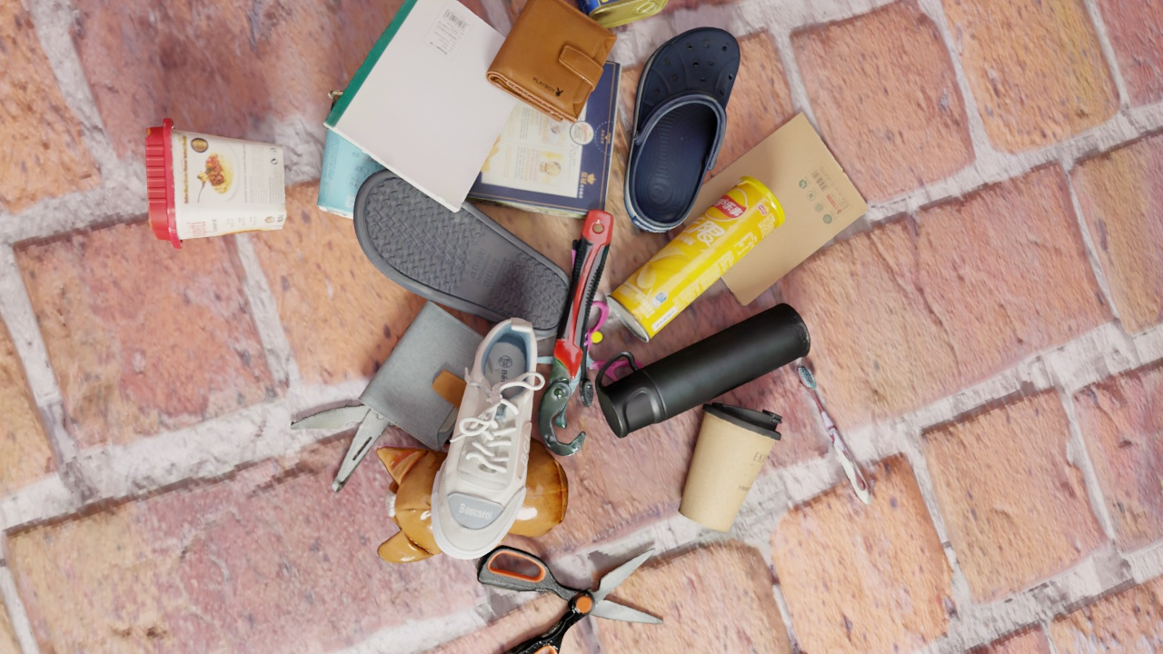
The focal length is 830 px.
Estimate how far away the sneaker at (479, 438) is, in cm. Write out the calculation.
Edges: (527, 322), (459, 559)
Actual size parallel to the image plane ≈ 23.7 cm
Size in pixels = √((527 − 459)² + (559 − 322)²) = 247 px
Distance = focal length × actual size ÷ size in pixels = 830 × 23.7 ÷ 247 = 79.6 cm
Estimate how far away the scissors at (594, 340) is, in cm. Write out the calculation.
Edges: (607, 296), (539, 365)
Actual size parallel to the image plane ≈ 11.0 cm
Size in pixels = √((607 − 539)² + (365 − 296)²) = 97 px
Distance = focal length × actual size ÷ size in pixels = 830 × 11.0 ÷ 97 = 94.1 cm
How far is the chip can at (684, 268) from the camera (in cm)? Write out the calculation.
Edges: (624, 324), (773, 194)
Actual size parallel to the image plane ≈ 22.4 cm
Size in pixels = √((773 − 624)² + (324 − 194)²) = 198 px
Distance = focal length × actual size ÷ size in pixels = 830 × 22.4 ÷ 198 = 93.9 cm
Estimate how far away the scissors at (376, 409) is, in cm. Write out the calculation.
Edges: (332, 482), (473, 354)
Actual size parallel to the image plane ≈ 20.6 cm
Size in pixels = √((473 − 332)² + (482 − 354)²) = 190 px
Distance = focal length × actual size ÷ size in pixels = 830 × 20.6 ÷ 190 = 90.0 cm
